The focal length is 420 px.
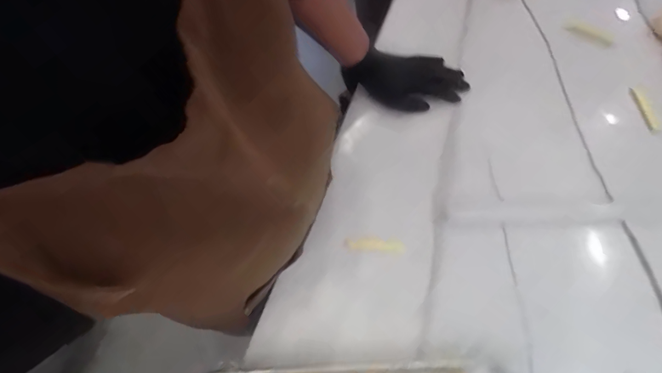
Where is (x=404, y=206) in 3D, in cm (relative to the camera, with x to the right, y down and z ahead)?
(10.7, 2.9, 60.0)

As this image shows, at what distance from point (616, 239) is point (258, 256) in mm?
476

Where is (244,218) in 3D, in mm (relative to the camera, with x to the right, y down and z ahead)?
(-70, 25, 336)

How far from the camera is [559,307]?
1.734 ft

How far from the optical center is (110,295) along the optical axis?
0.813 feet

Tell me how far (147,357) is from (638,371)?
133.1 centimetres

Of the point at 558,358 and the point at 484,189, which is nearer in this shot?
the point at 558,358

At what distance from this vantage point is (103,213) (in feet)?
0.713

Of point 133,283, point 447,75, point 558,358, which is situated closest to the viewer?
point 133,283

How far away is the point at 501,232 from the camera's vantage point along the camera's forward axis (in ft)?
1.908

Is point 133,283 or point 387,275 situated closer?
point 133,283

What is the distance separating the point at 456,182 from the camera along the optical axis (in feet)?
2.039

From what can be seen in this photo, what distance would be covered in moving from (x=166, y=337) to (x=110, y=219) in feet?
4.370

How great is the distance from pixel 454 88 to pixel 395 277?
325mm

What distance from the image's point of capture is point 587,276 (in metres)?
0.534

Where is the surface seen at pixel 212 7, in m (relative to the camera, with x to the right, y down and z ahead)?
(-0.066, -0.099, 0.230)

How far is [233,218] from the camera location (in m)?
0.320

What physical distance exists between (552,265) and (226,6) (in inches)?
20.17

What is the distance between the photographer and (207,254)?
1.083 feet

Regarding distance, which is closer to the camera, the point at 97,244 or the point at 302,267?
the point at 97,244

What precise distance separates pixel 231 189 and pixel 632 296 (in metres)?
0.521

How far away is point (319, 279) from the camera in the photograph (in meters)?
0.589

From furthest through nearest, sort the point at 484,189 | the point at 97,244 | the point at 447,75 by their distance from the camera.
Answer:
the point at 447,75, the point at 484,189, the point at 97,244
